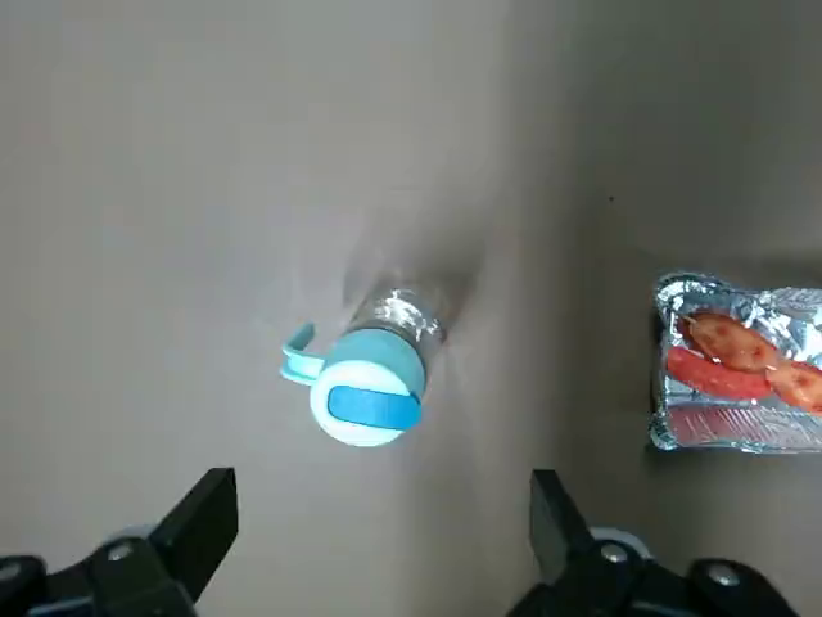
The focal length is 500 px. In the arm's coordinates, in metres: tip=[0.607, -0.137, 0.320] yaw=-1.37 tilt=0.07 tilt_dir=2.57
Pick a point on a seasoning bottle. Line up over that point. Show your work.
Seasoning bottle: at (374, 381)
Spot straight below the gripper: (420, 338)
Offset right in the image ≈ -0.022 m
Offset up in the image ≈ -0.009 m
Image right, in the arm's axes = (cos(yaw), sin(yaw)) = (cos(-1.37), sin(-1.37)) = (0.199, -0.980)
Image up, in the arm's axes = (-sin(yaw), cos(yaw)) = (0.980, 0.199)
Move = offset right × image right + offset up × image up = -0.022 × (0.199, -0.980) + (-0.009) × (0.980, 0.199) = (-0.013, 0.020) m
Goal = tip + move = (0.607, -0.137) + (-0.013, 0.020) = (0.594, -0.117) m
Distance to move = √((-0.013)² + 0.020²) = 0.024 m
Lined up before moving (within 0.02 m)? 0.024 ≥ 0.02, so no
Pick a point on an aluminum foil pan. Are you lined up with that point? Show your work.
Aluminum foil pan: at (739, 381)
Spot straight below the gripper: (420, 338)
Offset right in the image ≈ 0.289 m
Offset up in the image ≈ -0.066 m
Image right, in the arm's axes = (cos(yaw), sin(yaw)) = (cos(-1.37), sin(-1.37)) = (0.199, -0.980)
Image up, in the arm's axes = (-sin(yaw), cos(yaw)) = (0.980, 0.199)
Move = offset right × image right + offset up × image up = 0.289 × (0.199, -0.980) + (-0.066) × (0.980, 0.199) = (-0.007, -0.296) m
Goal = tip + move = (0.607, -0.137) + (-0.007, -0.296) = (0.600, -0.433) m
Distance to move = √((-0.007)² + (-0.296)²) = 0.296 m
Lined up (within 0.02 m)? 0.296 ≥ 0.02, so no
